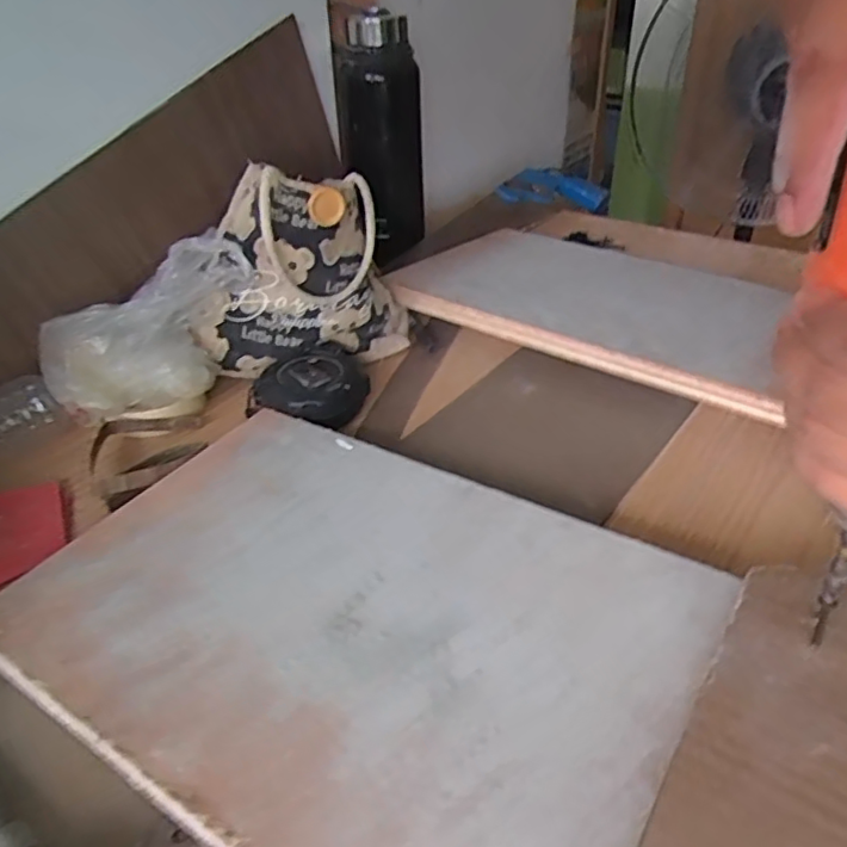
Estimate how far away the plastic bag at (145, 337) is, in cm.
55.2
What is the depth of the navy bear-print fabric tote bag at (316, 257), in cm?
59.7
